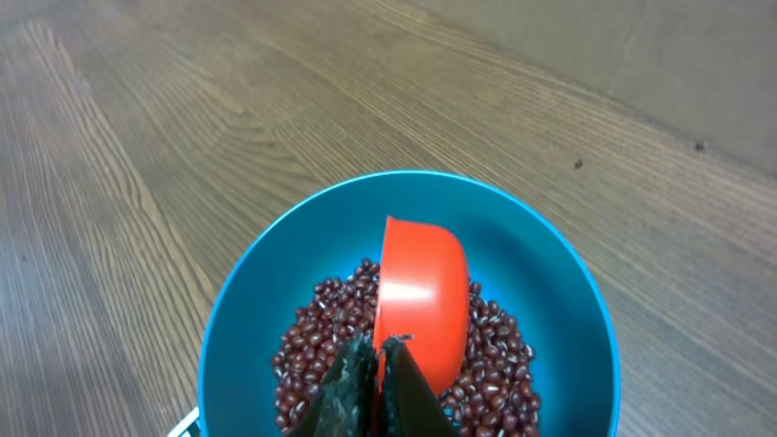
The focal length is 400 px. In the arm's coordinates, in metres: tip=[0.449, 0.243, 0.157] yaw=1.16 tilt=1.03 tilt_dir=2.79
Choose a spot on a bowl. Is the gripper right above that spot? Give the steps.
Bowl: pixel (529, 271)
Where the gripper would land: (410, 433)
Offset right in the picture ≈ 0.065 m
Offset up in the picture ≈ 0.064 m
Picture right, in the arm's axes = (cos(yaw), sin(yaw)) = (cos(1.16), sin(1.16)) = (0.399, 0.917)
Picture up, in the arm's axes = (-sin(yaw), cos(yaw)) = (-0.917, 0.399)
Move = offset right * picture right + offset up * picture up = 0.065 * (0.399, 0.917) + 0.064 * (-0.917, 0.399) = (-0.033, 0.085) m
New position = tip + move = (0.449, 0.243) + (-0.033, 0.085) = (0.416, 0.328) m
Distance to move = sqrt((-0.033)^2 + 0.085^2) = 0.091 m
Lined up (within 0.02 m)? 0.091 >= 0.02, so no
